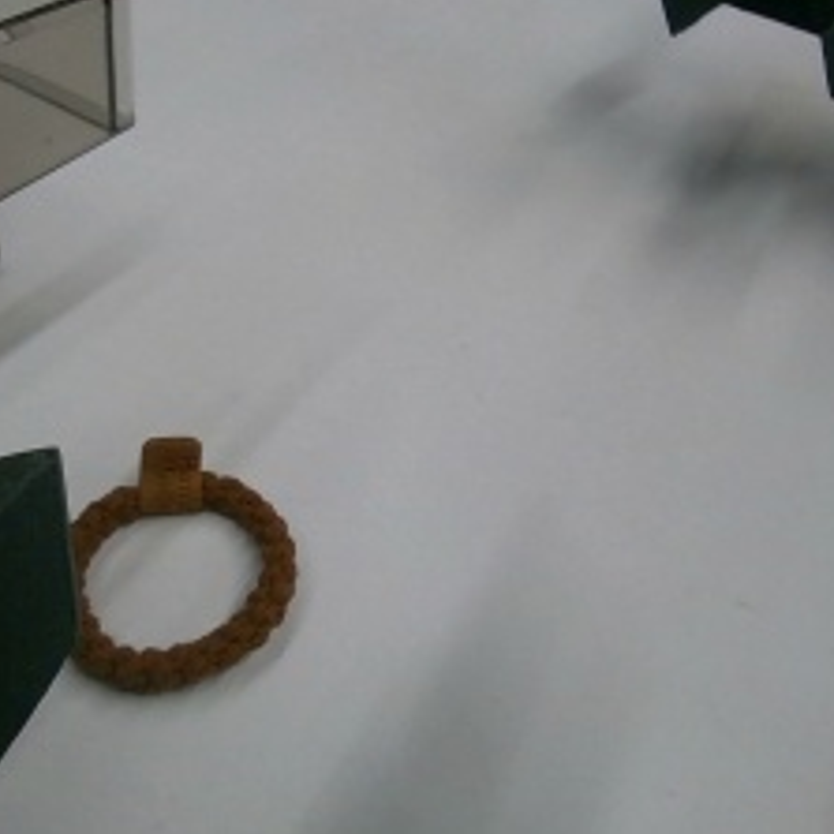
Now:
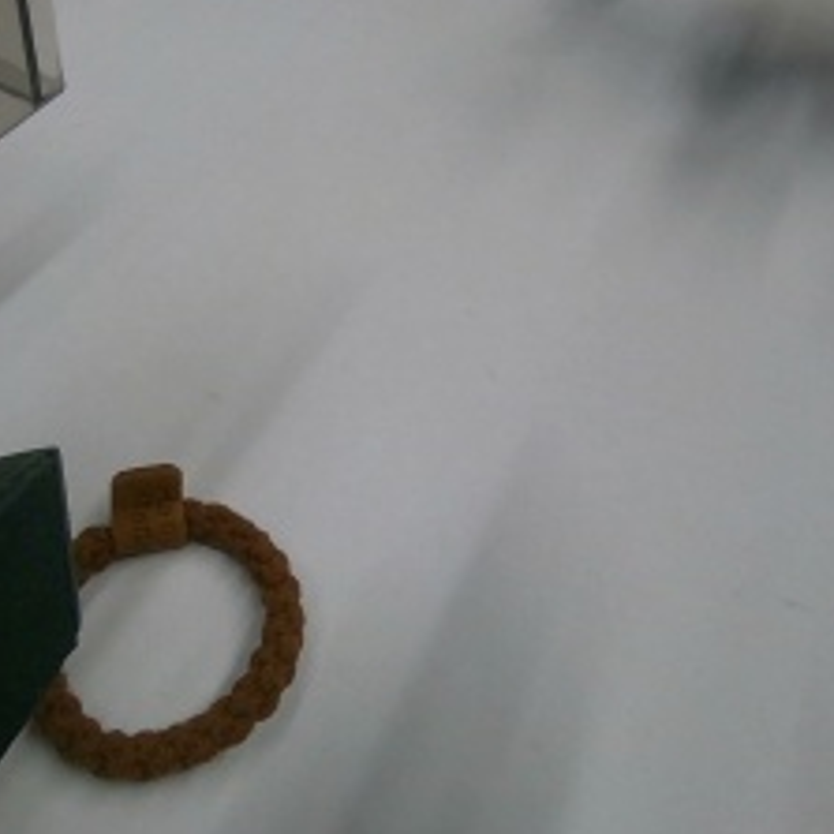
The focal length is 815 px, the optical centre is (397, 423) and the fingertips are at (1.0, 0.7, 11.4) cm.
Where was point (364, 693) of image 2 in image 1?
[347, 641]
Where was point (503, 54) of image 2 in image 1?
[513, 138]
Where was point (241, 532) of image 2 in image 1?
[248, 500]
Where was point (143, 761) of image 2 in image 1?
[148, 670]
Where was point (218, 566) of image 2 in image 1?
[227, 530]
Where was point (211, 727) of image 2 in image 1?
[207, 647]
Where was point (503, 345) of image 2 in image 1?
[495, 374]
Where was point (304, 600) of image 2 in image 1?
[299, 559]
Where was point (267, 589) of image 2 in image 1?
[267, 545]
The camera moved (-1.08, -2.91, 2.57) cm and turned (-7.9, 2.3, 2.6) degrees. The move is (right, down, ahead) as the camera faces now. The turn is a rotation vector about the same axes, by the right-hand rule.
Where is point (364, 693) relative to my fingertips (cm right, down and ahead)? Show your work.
Match in image 1: (347, 641)
Lens distortion: small
With the camera's turn undone = (347, 641) rotated by (7.9, -2.3, -2.6) degrees = (323, 527)
Disparity in y = 527 − 693 = -166 px
Pixels from centre = 527 − 423 = 104 px
Depth = (focal length × move down − pixels from centre × move ahead) / disparity = (815 × (-2.91) − 104 × 2.57) / (-166) = (-2371.65 − 267.28) / (-166) = -2638.93 / (-166) = 15.9 cm
Right of the camera = (x − centre x) × depth / focal length = (364 − 397) × 15.9 / 815 = -0.6 cm
Down from the camera = (y − centre y) × depth / focal length = (693 − 423) × 15.9 / 815 = 5.3 cm
Offset = (right, down, depth) − fingertips = (-0.6, 5.3, 15.9) − (1.0, 0.7, 11.4) = (-1.6, 4.6, 4.5) cm
If I closed now, would that point be between the fingertips? no
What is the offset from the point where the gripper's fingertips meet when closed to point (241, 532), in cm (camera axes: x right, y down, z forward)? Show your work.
Match in image 1: (248, 500)
Lens distortion: small
With the camera's turn undone = (248, 500) rotated by (7.9, -2.3, -2.6) degrees = (216, 395)
Disparity in y = 395 − 532 = -137 px
Pixels from centre = 395 − 423 = -28 px
Depth = (focal length × move down − pixels from centre × move ahead) / disparity = (815 × (-2.91) − (-28) × 2.57) / (-137) = (-2371.65 − (-71.96)) / (-137) = -2299.69 / (-137) = 16.8 cm
Right of the camera = (x − centre x) × depth / focal length = (241 − 397) × 16.8 / 815 = -3.2 cm
Down from the camera = (y − centre y) × depth / focal length = (532 − 423) × 16.8 / 815 = 2.2 cm
Offset = (right, down, depth) − fingertips = (-3.2, 2.2, 16.8) − (1.0, 0.7, 11.4) = (-4.2, 1.5, 5.4) cm
If I closed now, would that point be between the fingertips? no
